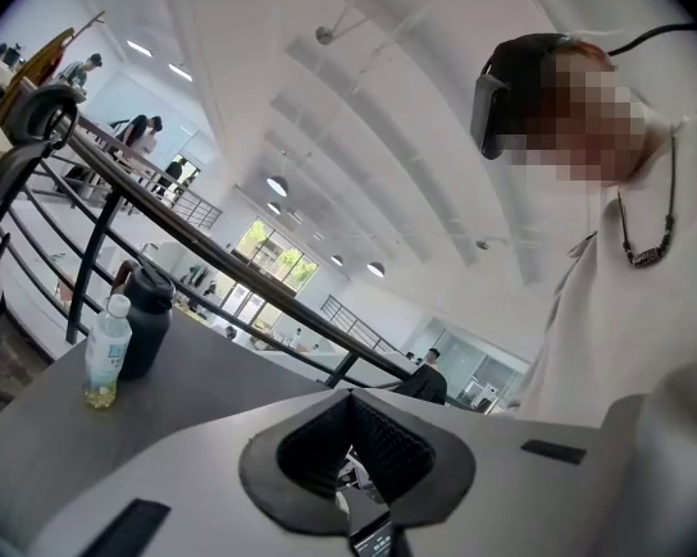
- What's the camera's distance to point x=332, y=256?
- 6.436 metres.
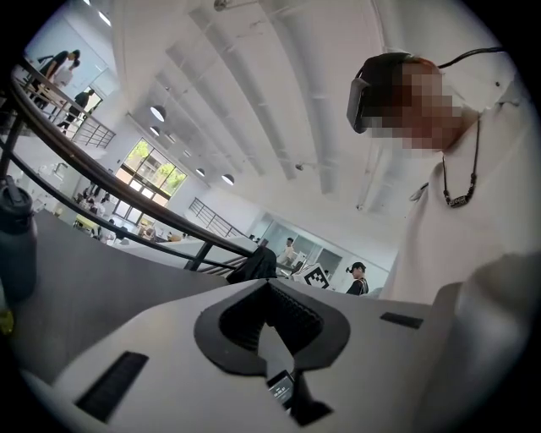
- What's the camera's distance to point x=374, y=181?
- 1.855 metres.
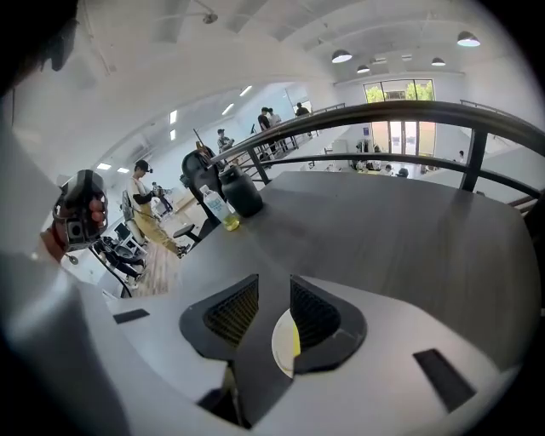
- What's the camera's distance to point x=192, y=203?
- 1.467 metres.
